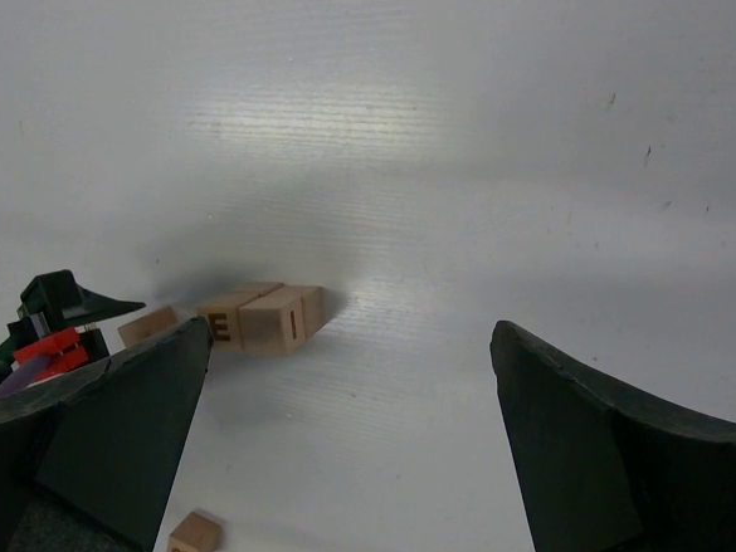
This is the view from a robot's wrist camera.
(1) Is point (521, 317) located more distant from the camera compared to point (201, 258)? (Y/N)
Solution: N
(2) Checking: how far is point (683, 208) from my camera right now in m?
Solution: 0.271
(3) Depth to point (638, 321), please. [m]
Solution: 0.291
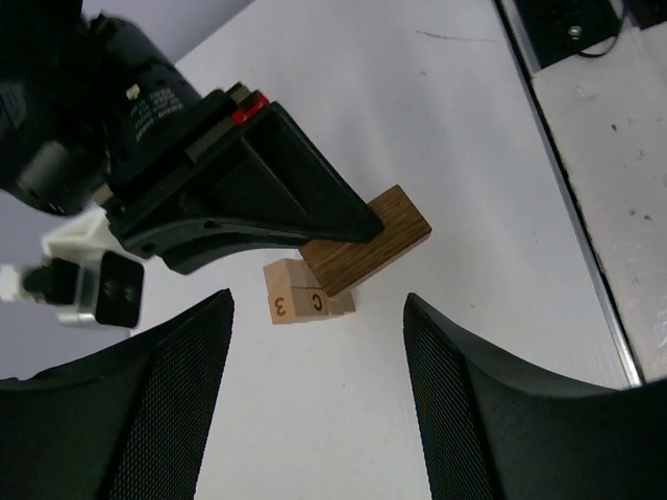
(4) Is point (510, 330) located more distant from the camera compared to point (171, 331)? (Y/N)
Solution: Y
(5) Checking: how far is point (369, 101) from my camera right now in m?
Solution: 0.511
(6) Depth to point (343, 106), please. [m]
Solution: 0.532
